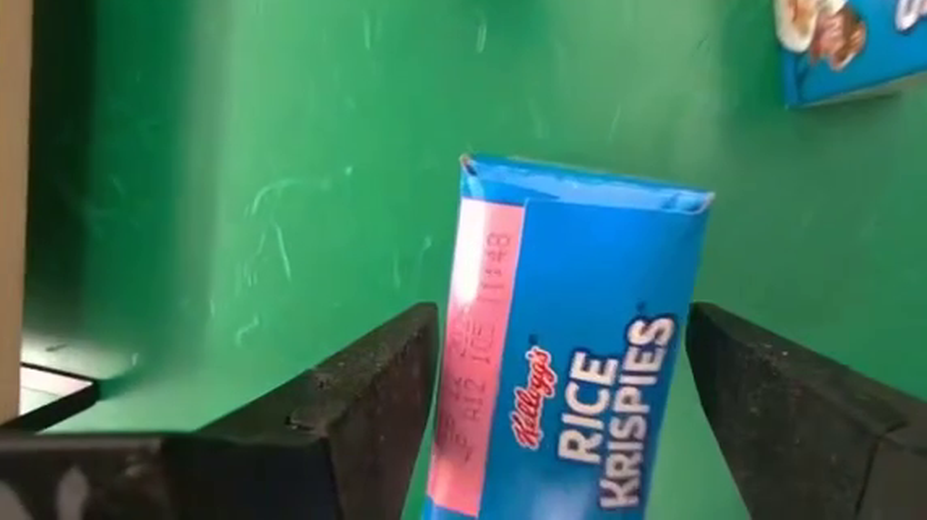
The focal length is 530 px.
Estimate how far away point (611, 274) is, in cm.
8.5
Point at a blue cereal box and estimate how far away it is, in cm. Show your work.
Pixel: (571, 340)
Endpoints: (444, 336), (676, 361)
Span in the image = √((676 - 444)² + (361 - 336)²) = 233 px
Physical span ≈ 4.0 cm
Distance = focal length × physical span / span in the image = 530 × 4.0 / 233 = 9.1 cm
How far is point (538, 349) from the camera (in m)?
0.088
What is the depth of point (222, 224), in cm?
22.3
